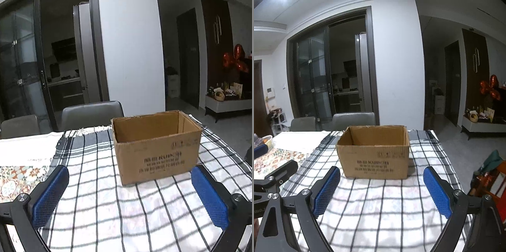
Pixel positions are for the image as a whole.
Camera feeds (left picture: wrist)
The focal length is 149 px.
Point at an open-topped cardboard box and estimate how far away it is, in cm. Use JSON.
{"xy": [156, 150], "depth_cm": 36.2}
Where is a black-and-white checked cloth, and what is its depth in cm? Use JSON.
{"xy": [107, 213], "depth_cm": 32.3}
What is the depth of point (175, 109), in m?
2.946
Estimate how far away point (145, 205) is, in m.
0.337
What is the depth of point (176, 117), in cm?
49.6
